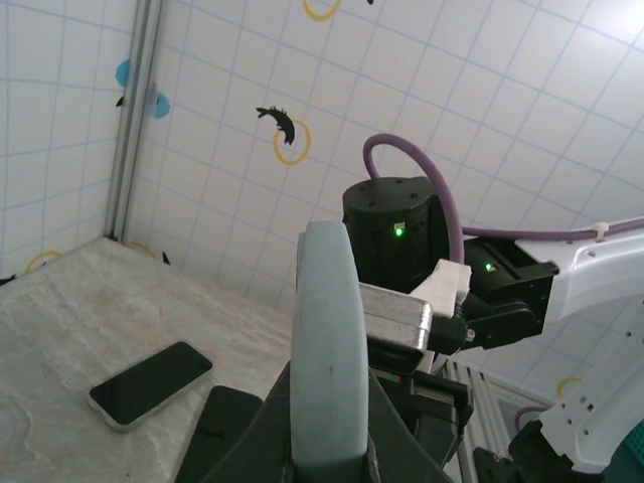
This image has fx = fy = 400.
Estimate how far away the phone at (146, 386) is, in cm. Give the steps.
Real size ≈ 14.6 cm
Opposite edges: (101, 414), (201, 354)
Apparent size = √((201 - 101)² + (414 - 354)²) = 117 px
Depth = focal length × real size / apparent size = 400 × 14.6 / 117 = 49.9 cm
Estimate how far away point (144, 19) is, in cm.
64.3
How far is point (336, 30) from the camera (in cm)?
63.2
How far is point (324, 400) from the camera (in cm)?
6.5
